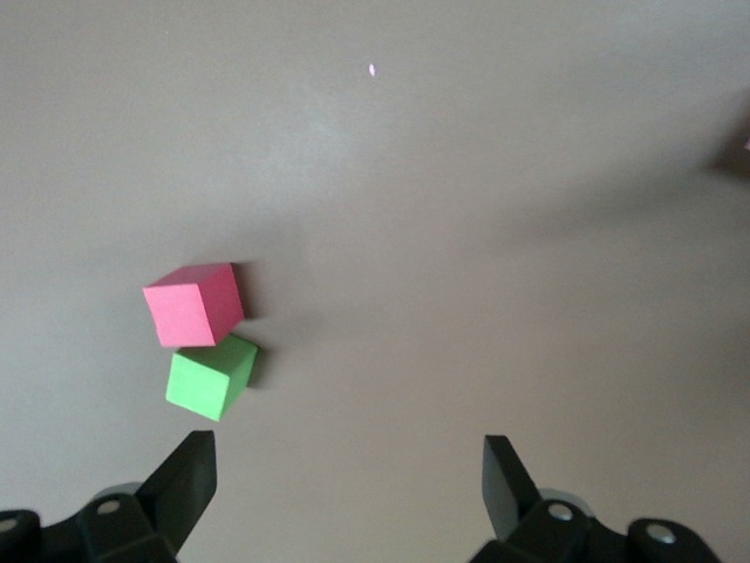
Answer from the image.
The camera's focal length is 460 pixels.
**Which lateral side of the green cube seen at [209, 378], as seen in the photo, are the fingertips on?**
Right.

**would moving the gripper left put more distance between it and the pink block seen at [193, 302]? Return a boolean.**
False

**If the gripper has to get away from the pink block seen at [193, 302], which way should it move vertically in the image, down or up?**
Down.

